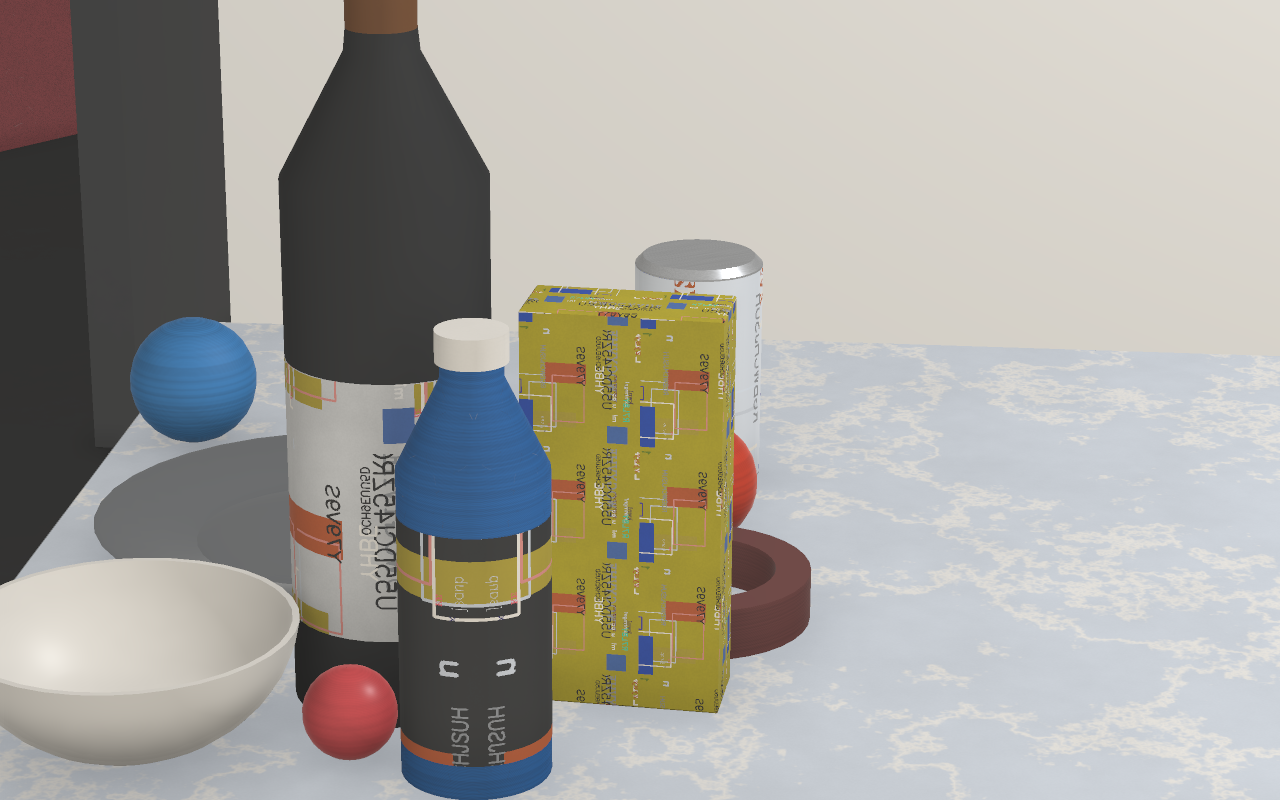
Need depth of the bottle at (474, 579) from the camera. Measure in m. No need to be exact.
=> I'd say 1.2 m.
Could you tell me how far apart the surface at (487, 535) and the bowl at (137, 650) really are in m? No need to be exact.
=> Straight line: 0.2 m.
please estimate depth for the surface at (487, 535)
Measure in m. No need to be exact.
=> It's 1.2 m away.
